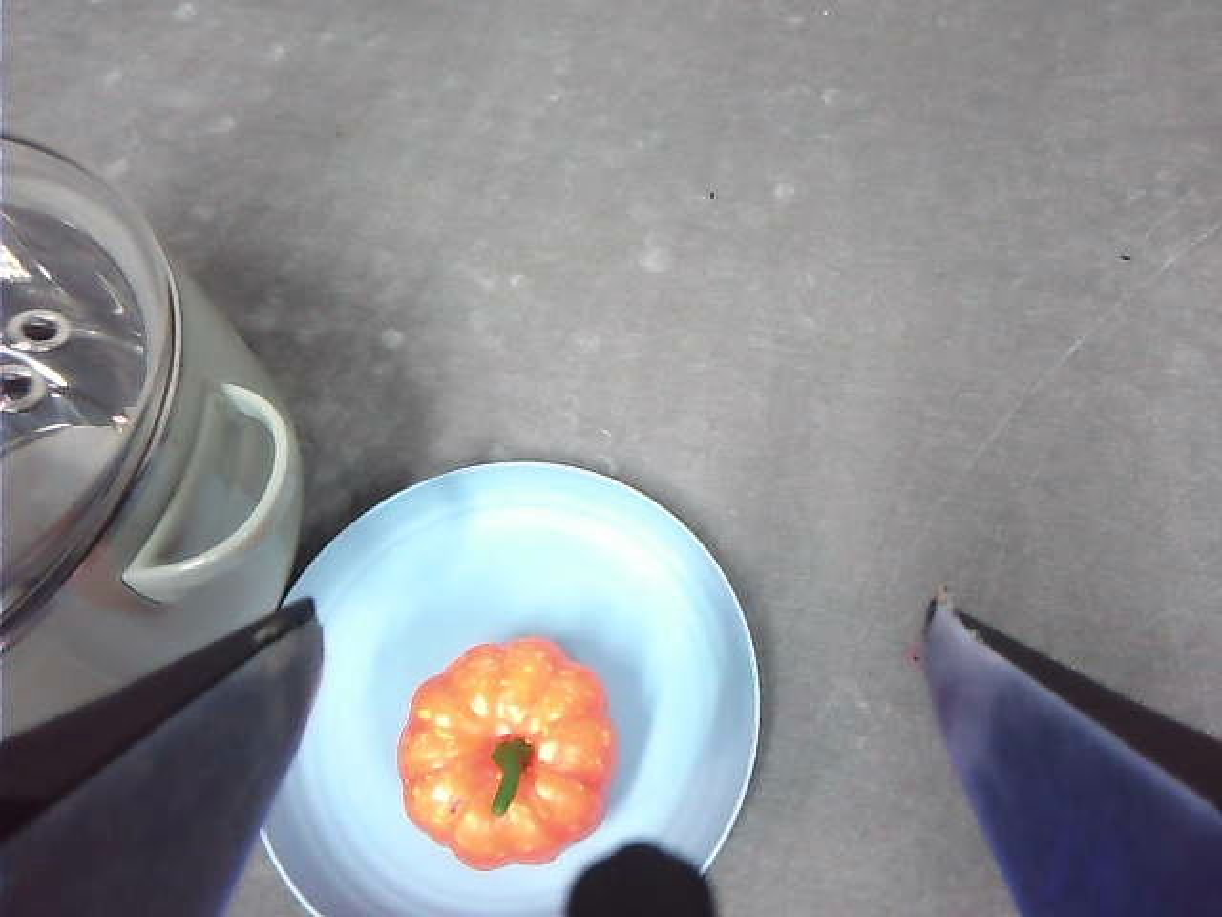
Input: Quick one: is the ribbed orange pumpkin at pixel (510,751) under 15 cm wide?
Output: Yes
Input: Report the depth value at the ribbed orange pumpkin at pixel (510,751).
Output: 29.5 cm.
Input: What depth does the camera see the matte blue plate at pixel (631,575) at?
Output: Its depth is about 38.0 cm.
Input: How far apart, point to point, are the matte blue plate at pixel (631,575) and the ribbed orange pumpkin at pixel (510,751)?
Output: About 10.6 cm apart.
